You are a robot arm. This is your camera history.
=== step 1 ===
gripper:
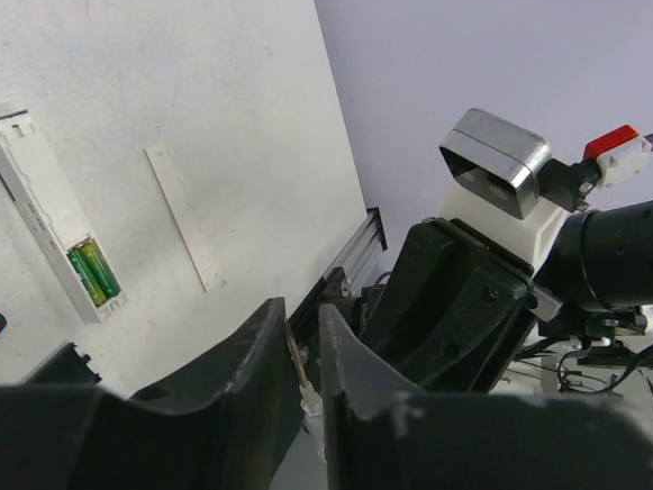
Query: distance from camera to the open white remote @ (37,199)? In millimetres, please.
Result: About 279 mm
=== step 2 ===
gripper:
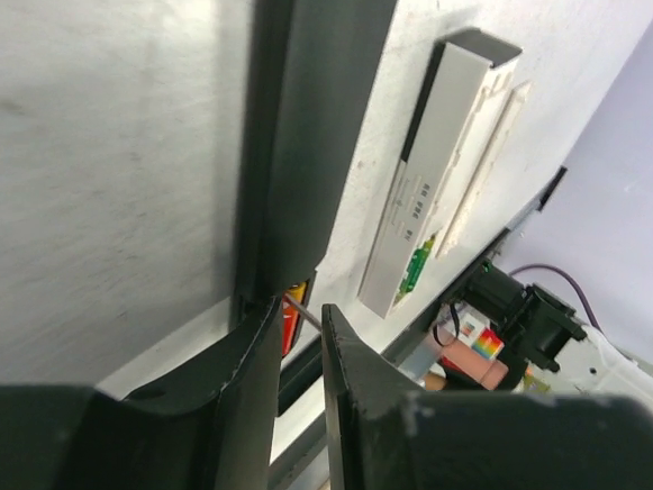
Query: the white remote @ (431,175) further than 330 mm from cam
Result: No
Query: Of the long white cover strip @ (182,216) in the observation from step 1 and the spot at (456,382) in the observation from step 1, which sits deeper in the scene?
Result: The long white cover strip @ (182,216) in the observation from step 1
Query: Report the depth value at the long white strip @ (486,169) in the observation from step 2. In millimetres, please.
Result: About 321 mm
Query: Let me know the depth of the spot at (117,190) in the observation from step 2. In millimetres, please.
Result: About 91 mm
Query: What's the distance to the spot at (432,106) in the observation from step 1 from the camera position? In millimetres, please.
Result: About 744 mm
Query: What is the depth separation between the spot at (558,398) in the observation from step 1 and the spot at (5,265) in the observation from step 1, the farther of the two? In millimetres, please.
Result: About 245 mm
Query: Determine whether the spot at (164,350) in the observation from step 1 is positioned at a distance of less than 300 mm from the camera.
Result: No
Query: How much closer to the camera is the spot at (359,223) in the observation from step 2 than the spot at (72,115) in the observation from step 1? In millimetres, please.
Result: 127 mm
